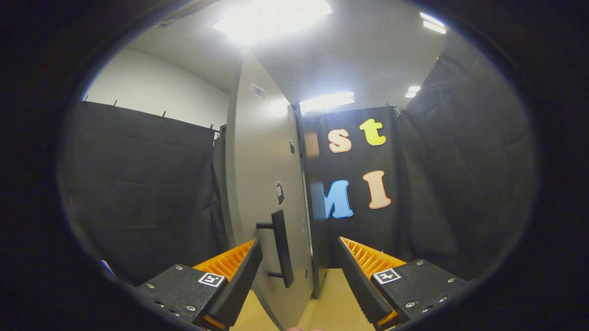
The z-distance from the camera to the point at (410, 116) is 96.2 centimetres.
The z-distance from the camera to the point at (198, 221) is 107.9 centimetres.
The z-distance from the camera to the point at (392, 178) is 98.2 centimetres.
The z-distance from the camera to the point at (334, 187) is 111.3 centimetres.
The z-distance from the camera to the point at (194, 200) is 112.9 centimetres.
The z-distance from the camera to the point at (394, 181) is 96.9 centimetres.
